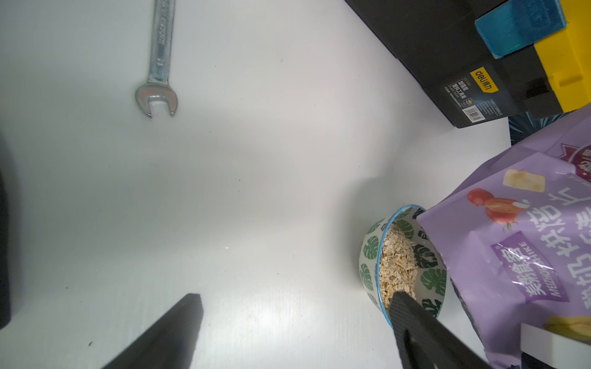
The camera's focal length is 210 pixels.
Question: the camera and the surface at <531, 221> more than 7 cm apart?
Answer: Yes

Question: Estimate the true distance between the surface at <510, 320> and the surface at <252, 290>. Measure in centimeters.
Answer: Approximately 21 cm.

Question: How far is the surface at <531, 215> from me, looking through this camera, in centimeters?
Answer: It's about 16 cm away.

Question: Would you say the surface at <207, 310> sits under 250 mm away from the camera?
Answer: Yes

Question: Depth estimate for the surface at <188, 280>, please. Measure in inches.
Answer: I'd estimate 6 in.

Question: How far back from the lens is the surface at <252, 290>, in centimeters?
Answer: 18 cm.

